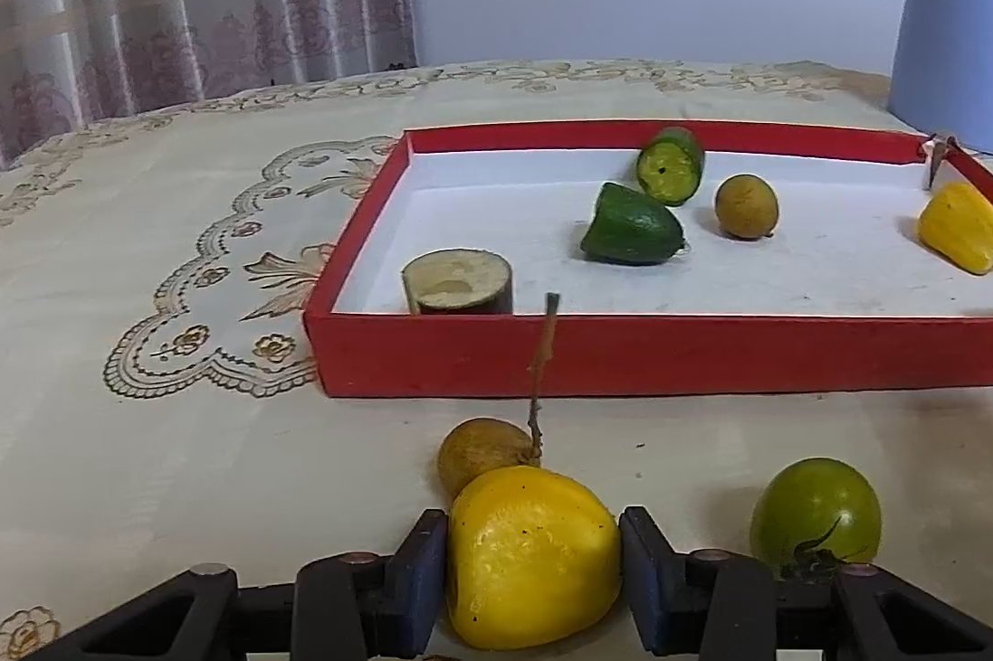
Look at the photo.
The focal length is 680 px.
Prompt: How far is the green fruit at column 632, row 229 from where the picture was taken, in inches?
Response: 10.6 in.

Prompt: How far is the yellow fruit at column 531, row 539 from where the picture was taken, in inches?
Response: 5.3 in.

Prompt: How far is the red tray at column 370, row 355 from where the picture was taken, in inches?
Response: 8.3 in.

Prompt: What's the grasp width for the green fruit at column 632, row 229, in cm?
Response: 3.9 cm.

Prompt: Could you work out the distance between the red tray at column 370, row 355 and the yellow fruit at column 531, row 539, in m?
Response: 0.099 m.

